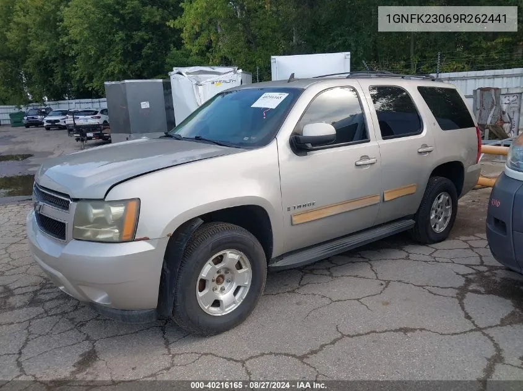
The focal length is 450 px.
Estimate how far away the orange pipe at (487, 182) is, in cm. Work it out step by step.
Opposite edges: (477, 181), (495, 183)
Real span ≈ 28.5 cm
Span in the image = sqrt((495 - 477)^2 + (183 - 181)^2) = 18 px
Distance from the camera = focal length * real span / span in the image = 450 * 28.5 / 18 = 712.5 cm
